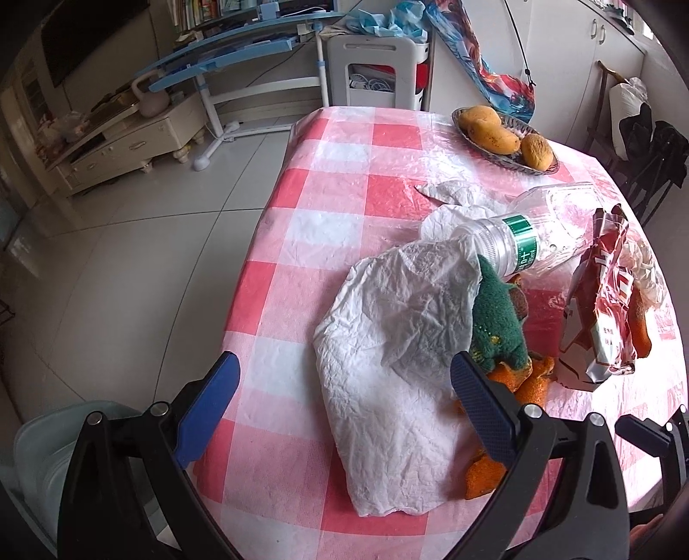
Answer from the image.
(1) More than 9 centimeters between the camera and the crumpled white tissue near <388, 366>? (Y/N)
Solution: Y
